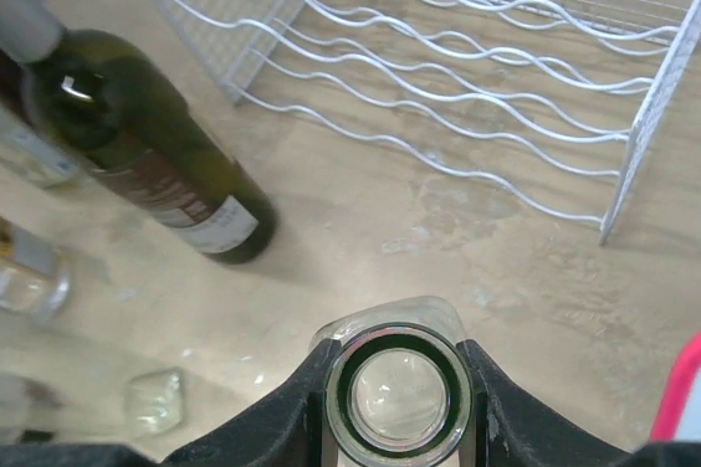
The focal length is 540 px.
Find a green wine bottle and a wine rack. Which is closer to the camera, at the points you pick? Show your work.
Green wine bottle: pixel (103, 104), depth: about 28.5 cm
Wine rack: pixel (536, 68), depth: about 46.9 cm
Depths: 28.5 < 46.9
Closer to the camera: green wine bottle
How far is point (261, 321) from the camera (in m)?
0.441
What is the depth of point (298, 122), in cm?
50.1
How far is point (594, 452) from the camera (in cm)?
7.3
